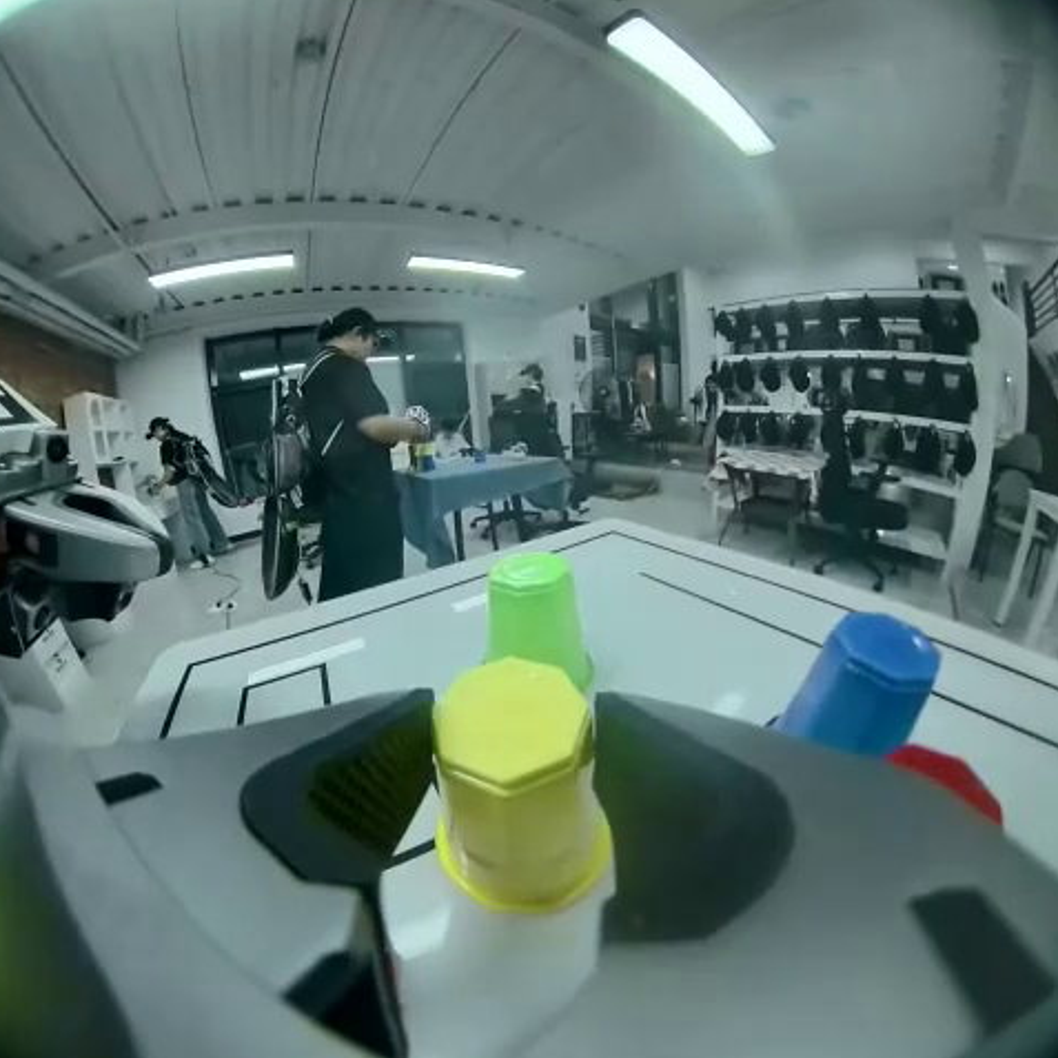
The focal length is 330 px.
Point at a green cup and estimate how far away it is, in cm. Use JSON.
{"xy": [542, 613], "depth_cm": 16.9}
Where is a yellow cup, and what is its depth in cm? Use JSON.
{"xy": [515, 784], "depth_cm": 7.3}
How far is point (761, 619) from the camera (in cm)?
22.8
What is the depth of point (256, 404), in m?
3.518
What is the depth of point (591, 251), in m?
3.151
